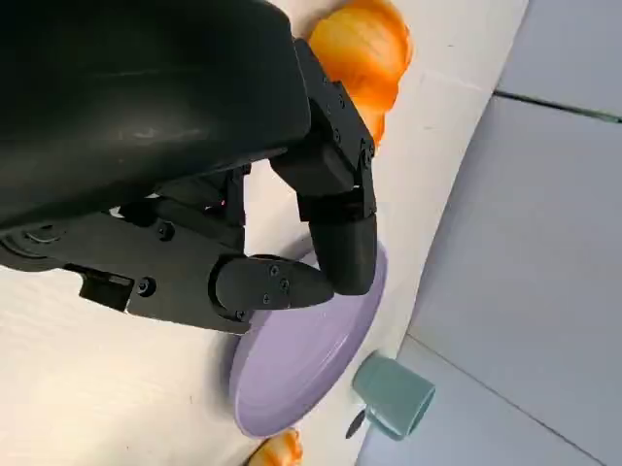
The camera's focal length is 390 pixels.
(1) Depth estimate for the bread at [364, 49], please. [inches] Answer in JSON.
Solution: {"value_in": 8.1}
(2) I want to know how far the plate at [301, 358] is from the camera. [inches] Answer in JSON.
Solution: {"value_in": 14.6}
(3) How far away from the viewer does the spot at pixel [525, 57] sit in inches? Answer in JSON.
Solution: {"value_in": 17.9}
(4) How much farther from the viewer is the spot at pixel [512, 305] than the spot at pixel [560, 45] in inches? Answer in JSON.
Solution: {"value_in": 3.2}
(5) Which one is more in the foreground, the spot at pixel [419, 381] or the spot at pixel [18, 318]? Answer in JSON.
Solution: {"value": "spot at pixel [18, 318]"}
